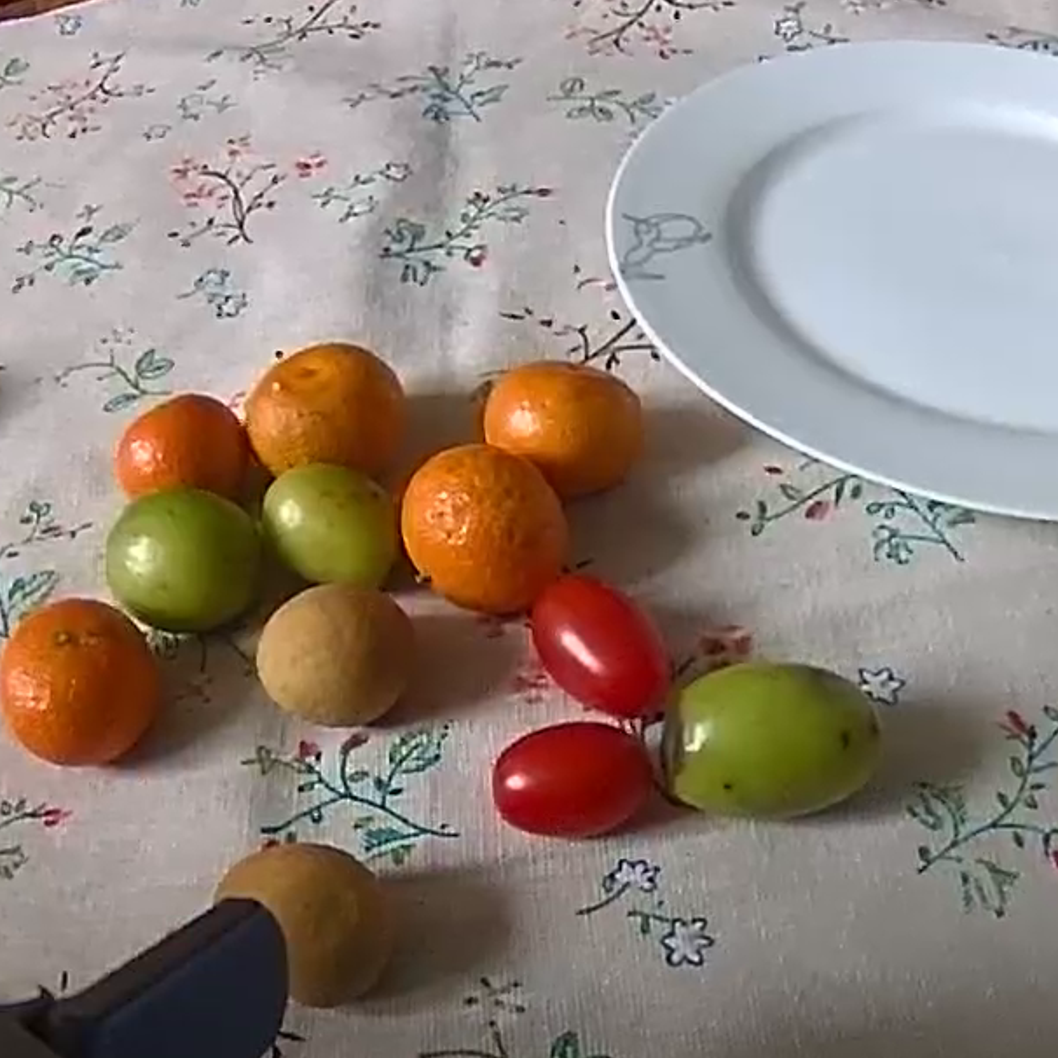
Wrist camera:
between the green oval fruit at (758, 739) and the red cherry tomato at (573, 777), the smaller one irl is the red cherry tomato.
If the robot picked up the white plate at (1001, 281), it would carry it to the red cherry tomato at (573, 777) by moving it to the left in the frame.
For the brown fruit at (332, 912) to get to the red cherry tomato at (573, 777), it must be dragged across the image to the right.
If the green oval fruit at (758, 739) were picked up and set down at the white plate at (1001, 281), it would have traveled across the image to the right.
